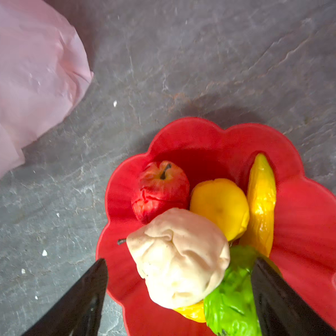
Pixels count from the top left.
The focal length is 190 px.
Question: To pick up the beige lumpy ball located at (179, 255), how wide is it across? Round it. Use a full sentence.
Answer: Edge to edge, the beige lumpy ball located at (179, 255) spans 7 cm.

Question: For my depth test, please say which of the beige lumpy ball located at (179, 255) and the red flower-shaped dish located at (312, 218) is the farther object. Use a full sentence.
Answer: Looking at the beige lumpy ball located at (179, 255) and the red flower-shaped dish located at (312, 218), the one further back is the red flower-shaped dish.

